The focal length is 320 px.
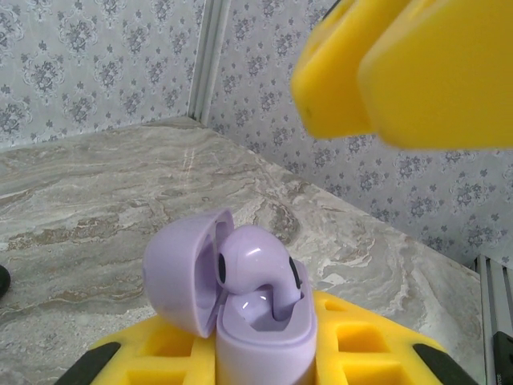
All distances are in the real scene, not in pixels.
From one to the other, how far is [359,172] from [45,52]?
0.62 meters

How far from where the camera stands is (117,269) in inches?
13.91

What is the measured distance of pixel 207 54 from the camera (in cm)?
77.3

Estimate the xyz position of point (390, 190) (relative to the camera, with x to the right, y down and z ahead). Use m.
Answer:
(0.274, -0.005, 0.664)

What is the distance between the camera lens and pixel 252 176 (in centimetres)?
62.2

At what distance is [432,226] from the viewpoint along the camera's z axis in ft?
2.10

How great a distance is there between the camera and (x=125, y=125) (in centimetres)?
69.1

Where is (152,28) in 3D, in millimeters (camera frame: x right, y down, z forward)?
(-220, -335, 636)

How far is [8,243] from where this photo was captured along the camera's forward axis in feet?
1.12

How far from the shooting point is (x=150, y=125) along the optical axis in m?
0.69

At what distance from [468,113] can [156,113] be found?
0.78 metres

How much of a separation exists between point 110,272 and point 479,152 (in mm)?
621

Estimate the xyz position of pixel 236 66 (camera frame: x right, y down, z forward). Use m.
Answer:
(-0.058, -0.307, 0.765)

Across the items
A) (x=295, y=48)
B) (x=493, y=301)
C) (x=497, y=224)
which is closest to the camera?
(x=493, y=301)

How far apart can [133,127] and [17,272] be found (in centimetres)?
41.1

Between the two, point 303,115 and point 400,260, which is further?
point 400,260

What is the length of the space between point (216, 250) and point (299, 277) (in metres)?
0.02

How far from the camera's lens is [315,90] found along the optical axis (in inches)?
2.76

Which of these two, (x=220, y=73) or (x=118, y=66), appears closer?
(x=118, y=66)

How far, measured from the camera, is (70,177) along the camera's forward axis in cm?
46.6

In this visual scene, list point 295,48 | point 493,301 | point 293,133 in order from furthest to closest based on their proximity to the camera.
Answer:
point 293,133
point 295,48
point 493,301

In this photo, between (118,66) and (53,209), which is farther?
(118,66)

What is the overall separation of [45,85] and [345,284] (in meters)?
0.57
